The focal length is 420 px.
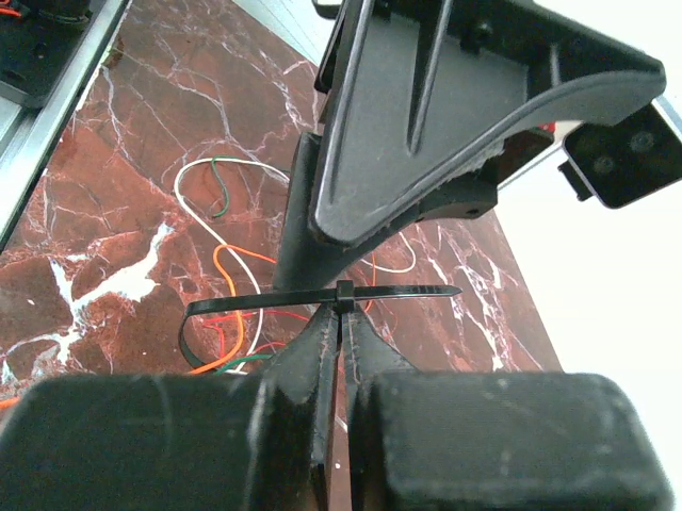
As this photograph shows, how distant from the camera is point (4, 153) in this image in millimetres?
229

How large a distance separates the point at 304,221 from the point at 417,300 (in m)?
0.307

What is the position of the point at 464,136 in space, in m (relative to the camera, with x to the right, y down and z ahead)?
(0.034, -0.035, 0.118)

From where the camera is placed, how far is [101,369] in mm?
204

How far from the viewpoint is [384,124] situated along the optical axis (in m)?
0.111

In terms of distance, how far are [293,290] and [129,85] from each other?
26.6cm

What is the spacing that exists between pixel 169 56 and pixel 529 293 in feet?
2.106

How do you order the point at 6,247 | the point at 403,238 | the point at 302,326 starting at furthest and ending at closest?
the point at 403,238, the point at 302,326, the point at 6,247

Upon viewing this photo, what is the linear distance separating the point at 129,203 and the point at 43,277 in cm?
7.4

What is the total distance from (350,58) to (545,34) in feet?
0.204

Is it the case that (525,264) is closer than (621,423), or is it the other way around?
(621,423)

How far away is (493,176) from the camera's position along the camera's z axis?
198 mm

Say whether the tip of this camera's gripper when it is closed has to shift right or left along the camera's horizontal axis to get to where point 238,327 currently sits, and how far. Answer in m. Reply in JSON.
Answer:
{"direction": "left", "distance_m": 0.063}

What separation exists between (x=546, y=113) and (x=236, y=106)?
1.129 feet

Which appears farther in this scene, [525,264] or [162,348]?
[525,264]

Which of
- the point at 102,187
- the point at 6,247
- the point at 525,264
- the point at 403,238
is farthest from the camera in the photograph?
the point at 525,264

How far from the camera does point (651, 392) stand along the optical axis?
1.905ft

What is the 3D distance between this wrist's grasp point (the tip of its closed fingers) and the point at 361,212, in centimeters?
5.5

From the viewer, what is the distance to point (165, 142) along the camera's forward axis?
1.037 ft

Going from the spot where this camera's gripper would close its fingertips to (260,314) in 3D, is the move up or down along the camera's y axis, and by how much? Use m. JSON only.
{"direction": "down", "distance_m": 0.021}

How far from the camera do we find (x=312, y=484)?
0.061 meters

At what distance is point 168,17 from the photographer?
409mm

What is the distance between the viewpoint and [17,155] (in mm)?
233

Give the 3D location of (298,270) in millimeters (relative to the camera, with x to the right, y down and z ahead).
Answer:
(-17, 5, 156)

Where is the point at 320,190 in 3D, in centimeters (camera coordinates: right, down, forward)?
(-0.6, -1.6, 10.1)

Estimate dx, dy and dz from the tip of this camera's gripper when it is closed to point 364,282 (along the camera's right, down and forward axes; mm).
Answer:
(26, 5, 250)

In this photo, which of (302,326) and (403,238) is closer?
(302,326)
